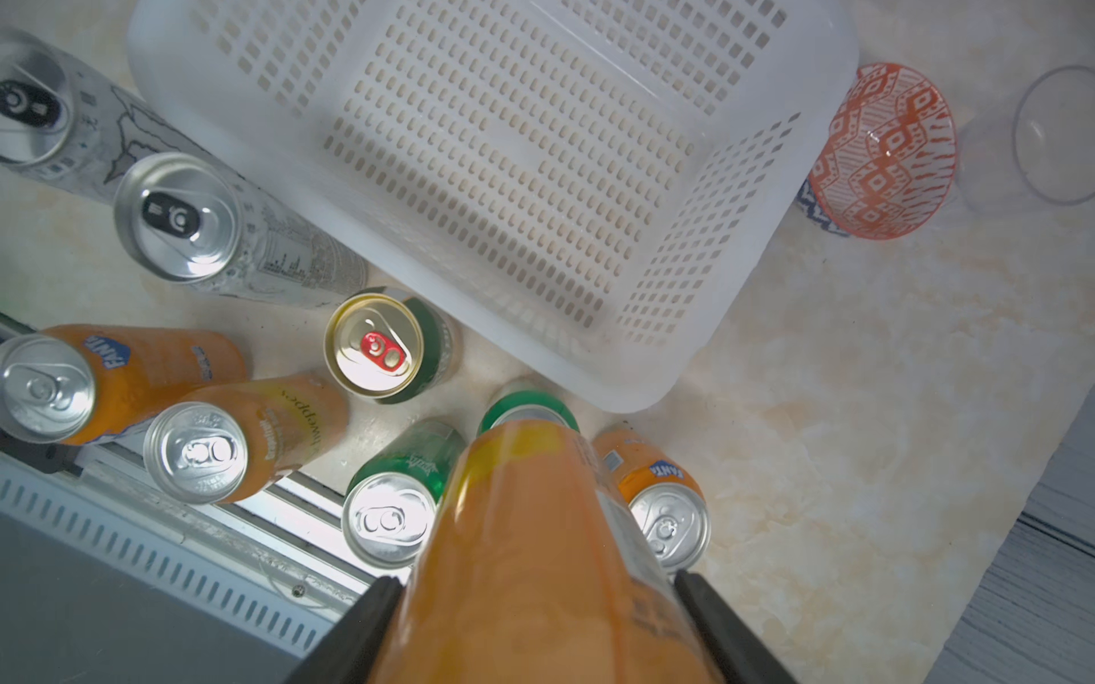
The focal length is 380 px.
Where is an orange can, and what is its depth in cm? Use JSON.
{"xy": [85, 378], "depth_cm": 20.0}
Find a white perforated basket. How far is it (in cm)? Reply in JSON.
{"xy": [560, 158], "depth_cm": 31.9}
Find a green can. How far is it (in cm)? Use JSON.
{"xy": [397, 488], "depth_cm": 21.5}
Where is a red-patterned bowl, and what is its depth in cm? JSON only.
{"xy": [884, 167], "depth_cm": 31.4}
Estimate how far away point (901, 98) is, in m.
0.289
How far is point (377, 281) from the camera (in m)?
0.318
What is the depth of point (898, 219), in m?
0.297
